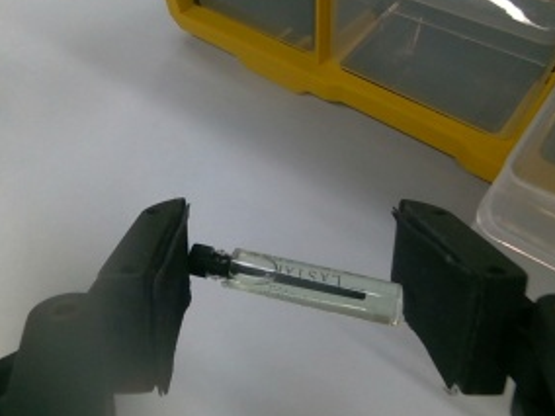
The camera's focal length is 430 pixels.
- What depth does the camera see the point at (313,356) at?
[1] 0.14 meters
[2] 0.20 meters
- [2]
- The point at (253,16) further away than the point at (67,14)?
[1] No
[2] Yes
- [1]
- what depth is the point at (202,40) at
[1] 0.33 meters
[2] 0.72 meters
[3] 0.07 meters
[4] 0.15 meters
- [1]
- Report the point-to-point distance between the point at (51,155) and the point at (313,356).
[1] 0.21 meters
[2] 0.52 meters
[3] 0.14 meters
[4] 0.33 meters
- [1]
